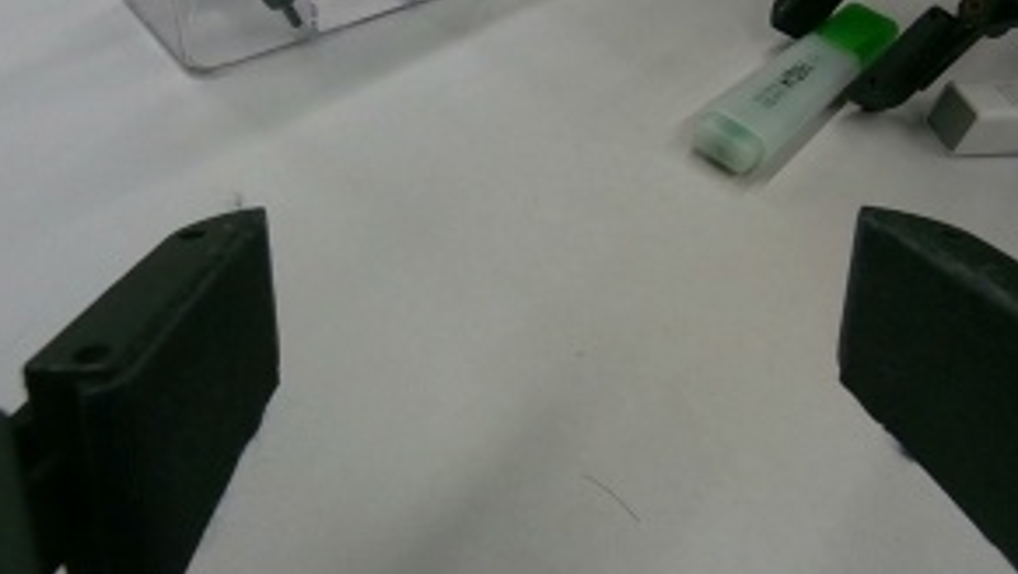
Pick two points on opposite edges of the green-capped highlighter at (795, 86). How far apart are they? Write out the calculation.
True size ≈ 2.7 cm
Opposite edges: (773, 57), (821, 122)
Size in pixels = √((821 - 773)² + (122 - 57)²) = 81 px
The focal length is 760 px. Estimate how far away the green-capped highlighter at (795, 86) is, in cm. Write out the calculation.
Distance from the camera = focal length · true size / size in pixels = 760 · 2.7 / 81 = 25.3 cm
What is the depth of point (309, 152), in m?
0.218
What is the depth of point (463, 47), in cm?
26.7
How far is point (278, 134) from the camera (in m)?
0.222
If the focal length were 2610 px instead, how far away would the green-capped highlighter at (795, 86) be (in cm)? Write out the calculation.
Distance from the camera = focal length · true size / size in pixels = 2610 · 2.7 / 81 = 87.0 cm
